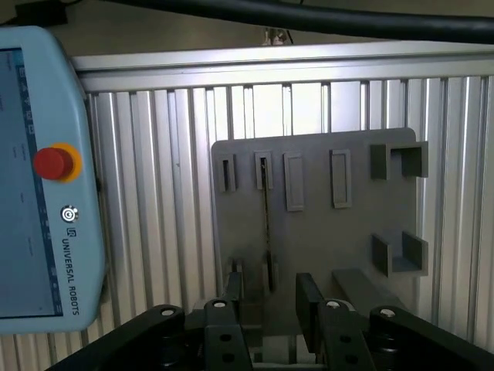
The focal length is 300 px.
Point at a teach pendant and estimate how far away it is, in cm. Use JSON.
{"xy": [39, 231], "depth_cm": 29.6}
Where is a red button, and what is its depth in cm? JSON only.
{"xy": [52, 161], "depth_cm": 26.3}
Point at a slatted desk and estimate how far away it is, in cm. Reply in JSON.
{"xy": [155, 194], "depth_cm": 32.5}
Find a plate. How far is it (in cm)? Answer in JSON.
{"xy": [324, 239], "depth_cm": 31.9}
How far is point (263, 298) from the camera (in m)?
0.330
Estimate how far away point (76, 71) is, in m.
0.313
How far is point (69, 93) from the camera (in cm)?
27.4
